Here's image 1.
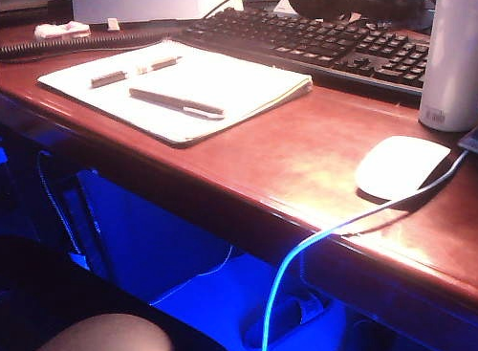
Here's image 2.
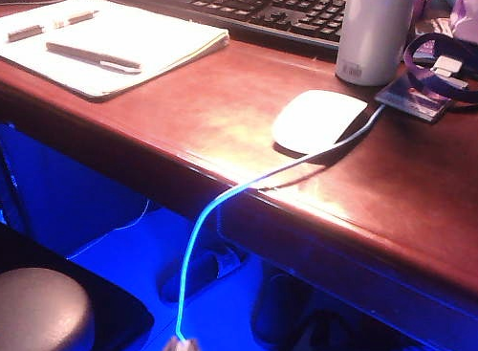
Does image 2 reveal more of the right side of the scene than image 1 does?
yes
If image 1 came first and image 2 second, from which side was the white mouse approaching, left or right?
right
